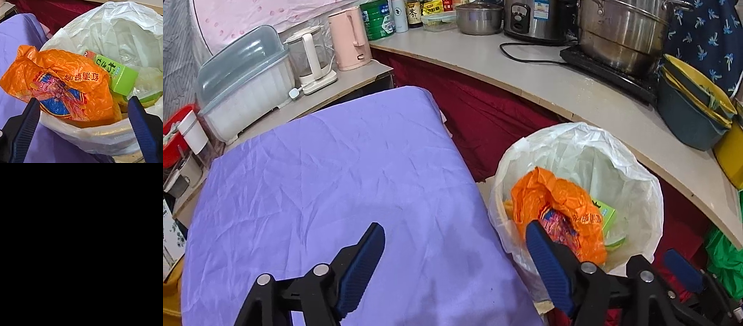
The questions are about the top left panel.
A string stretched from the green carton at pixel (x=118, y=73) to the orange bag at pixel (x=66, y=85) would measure 7 cm.
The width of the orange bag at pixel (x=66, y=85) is 9 cm.
